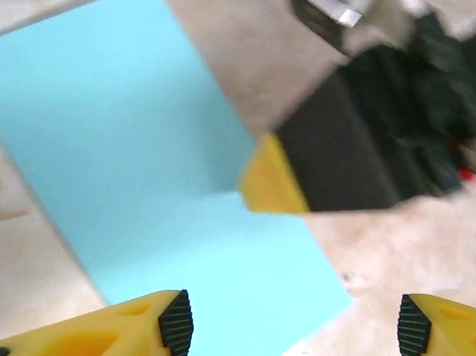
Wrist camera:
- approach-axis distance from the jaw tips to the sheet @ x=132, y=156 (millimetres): 116
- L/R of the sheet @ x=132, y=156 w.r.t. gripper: left
